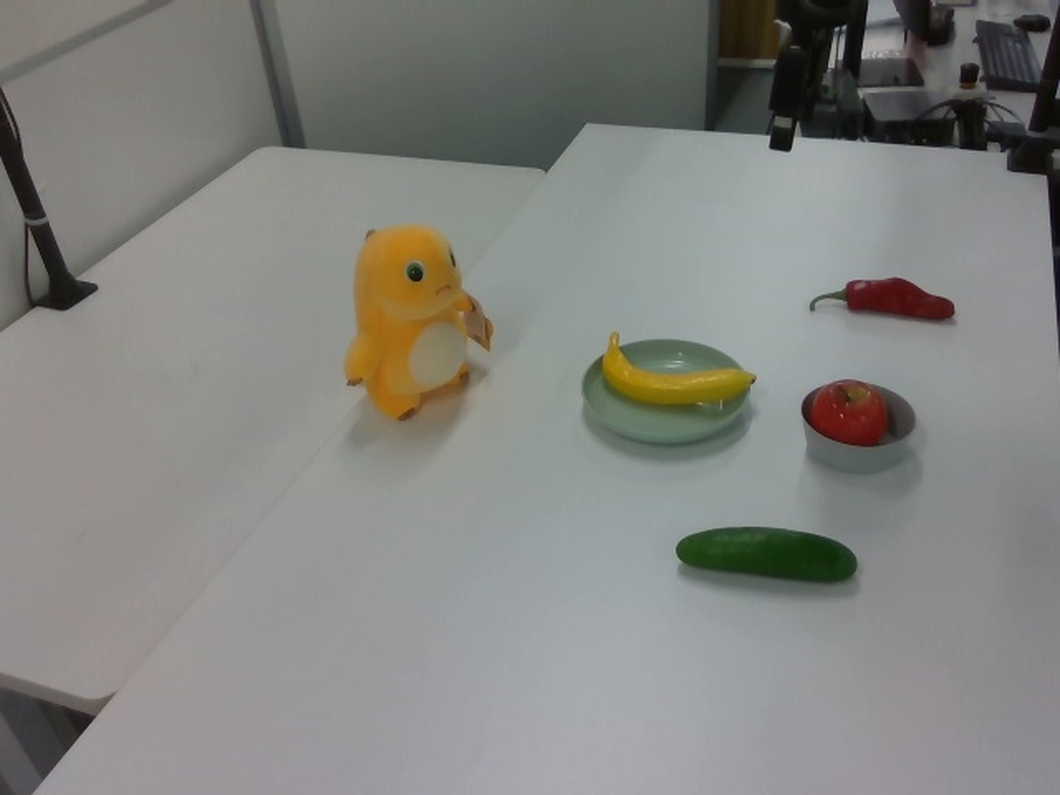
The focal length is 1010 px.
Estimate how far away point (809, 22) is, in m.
0.938
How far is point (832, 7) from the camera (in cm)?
92.9
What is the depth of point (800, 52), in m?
0.928
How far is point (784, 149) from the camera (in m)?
0.999
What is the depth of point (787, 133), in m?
0.982
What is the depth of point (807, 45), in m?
0.947
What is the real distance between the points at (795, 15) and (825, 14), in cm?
2.7
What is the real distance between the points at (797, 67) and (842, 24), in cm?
6.3
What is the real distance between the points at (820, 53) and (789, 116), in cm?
6.5
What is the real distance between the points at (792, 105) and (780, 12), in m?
0.089
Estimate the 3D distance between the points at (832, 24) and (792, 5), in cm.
4.1
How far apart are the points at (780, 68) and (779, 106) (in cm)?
3.5
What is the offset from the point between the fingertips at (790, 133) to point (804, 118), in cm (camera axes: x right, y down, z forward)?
2.2, -2.3, 3.0
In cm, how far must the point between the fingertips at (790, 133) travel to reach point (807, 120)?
4.4
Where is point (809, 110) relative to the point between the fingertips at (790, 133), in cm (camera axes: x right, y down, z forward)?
2.5, -3.0, 2.3
